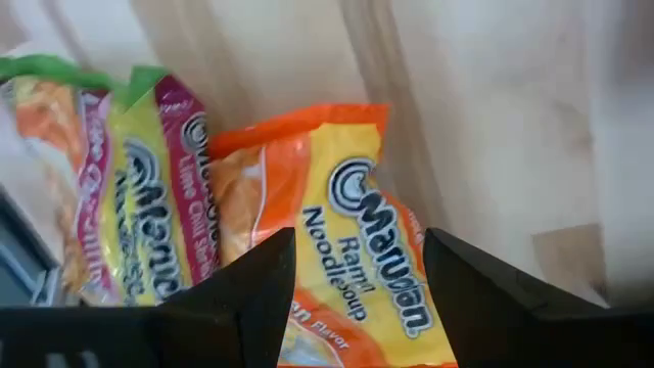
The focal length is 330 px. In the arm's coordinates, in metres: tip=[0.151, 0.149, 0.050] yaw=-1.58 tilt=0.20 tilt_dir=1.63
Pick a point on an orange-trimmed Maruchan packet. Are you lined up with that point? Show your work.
Orange-trimmed Maruchan packet: at (347, 255)
Going straight down, the gripper lands at: (369, 216)
Gap right in the image ≈ -0.008 m
Gap up in the image ≈ -0.017 m
Image right, in the arm's axes = (cos(yaw), sin(yaw)) = (cos(-1.58), sin(-1.58)) = (-0.009, -1.000)
Image up, in the arm's axes = (-sin(yaw), cos(yaw)) = (1.000, -0.009)
Move = gap right · image right + gap up · image up = -0.008 · (-0.009, -1.000) + (-0.017) · (1.000, -0.009) = (-0.017, 0.008) m
New position = tip + move = (0.151, 0.149) + (-0.017, 0.008) = (0.134, 0.157) m
Length of the move = √((-0.017)² + 0.008²) = 0.019 m
Lined up (within 0.02 m)? 0.019 < 0.02, so yes
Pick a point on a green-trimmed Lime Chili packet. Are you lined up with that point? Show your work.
Green-trimmed Lime Chili packet: at (134, 204)
Going straight down, the gripper lands at: (369, 216)
Gap right in the image ≈ -0.090 m
Gap up in the image ≈ 0.003 m
Image right, in the arm's axes = (cos(yaw), sin(yaw)) = (cos(-1.58), sin(-1.58)) = (-0.009, -1.000)
Image up, in the arm's axes = (-sin(yaw), cos(yaw)) = (1.000, -0.009)
Move = gap right · image right + gap up · image up = -0.090 · (-0.009, -1.000) + 0.003 · (1.000, -0.009) = (0.004, 0.090) m
New position = tip + move = (0.151, 0.149) + (0.004, 0.090) = (0.155, 0.239) m
Length of the move = √(0.004² + 0.090²) = 0.090 m
Lined up (within 0.02 m)? 0.090 ≥ 0.02, so no
